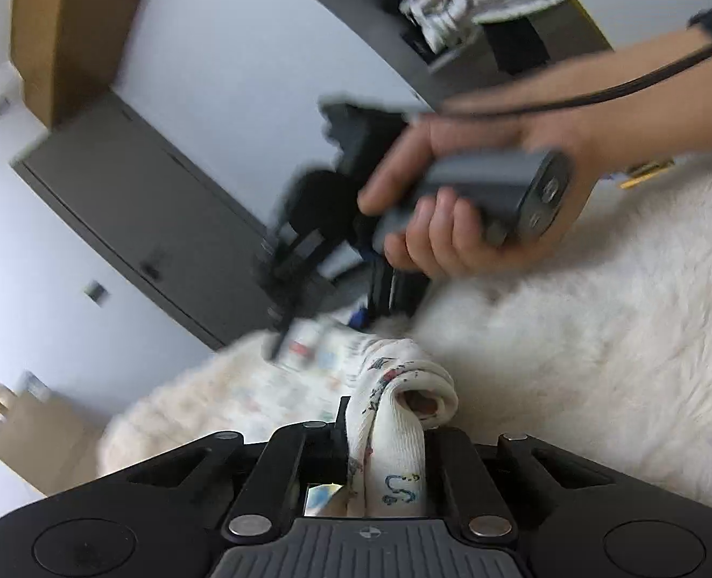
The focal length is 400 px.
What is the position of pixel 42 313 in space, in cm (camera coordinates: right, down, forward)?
(-161.2, 9.3, 162.5)

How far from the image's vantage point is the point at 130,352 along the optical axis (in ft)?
6.13

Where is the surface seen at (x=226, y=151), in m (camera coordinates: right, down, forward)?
(-0.750, -0.801, 2.173)

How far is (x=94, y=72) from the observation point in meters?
1.77

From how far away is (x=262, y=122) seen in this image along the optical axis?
1931mm

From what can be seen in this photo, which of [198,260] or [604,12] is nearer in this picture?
[604,12]

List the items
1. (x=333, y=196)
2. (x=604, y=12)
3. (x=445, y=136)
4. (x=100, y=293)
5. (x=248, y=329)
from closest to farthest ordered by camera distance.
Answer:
(x=445, y=136)
(x=333, y=196)
(x=604, y=12)
(x=100, y=293)
(x=248, y=329)

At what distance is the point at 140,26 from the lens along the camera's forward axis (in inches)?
65.78

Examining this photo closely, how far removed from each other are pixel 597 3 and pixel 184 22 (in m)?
1.84

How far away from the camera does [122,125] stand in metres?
2.10

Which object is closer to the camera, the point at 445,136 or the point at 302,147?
the point at 445,136

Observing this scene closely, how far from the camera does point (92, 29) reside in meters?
1.42

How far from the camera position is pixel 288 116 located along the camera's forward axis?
184.8 cm

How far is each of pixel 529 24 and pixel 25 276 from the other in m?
2.40

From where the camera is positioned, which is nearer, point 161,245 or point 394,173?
point 394,173

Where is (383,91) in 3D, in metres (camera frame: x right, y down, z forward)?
(0.109, -0.839, 1.570)

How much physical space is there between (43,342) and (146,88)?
1.56 meters

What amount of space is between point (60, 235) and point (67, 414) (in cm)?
103.3

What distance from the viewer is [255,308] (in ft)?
7.72

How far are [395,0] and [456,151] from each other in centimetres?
114.0

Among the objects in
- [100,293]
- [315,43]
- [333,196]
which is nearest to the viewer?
[333,196]

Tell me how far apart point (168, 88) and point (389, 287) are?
7.585 feet

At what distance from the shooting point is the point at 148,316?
1.98 meters
